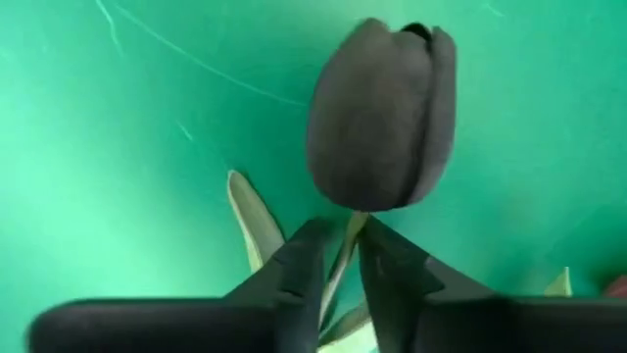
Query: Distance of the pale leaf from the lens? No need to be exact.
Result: 93 millimetres.
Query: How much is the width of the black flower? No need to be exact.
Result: 36 millimetres.
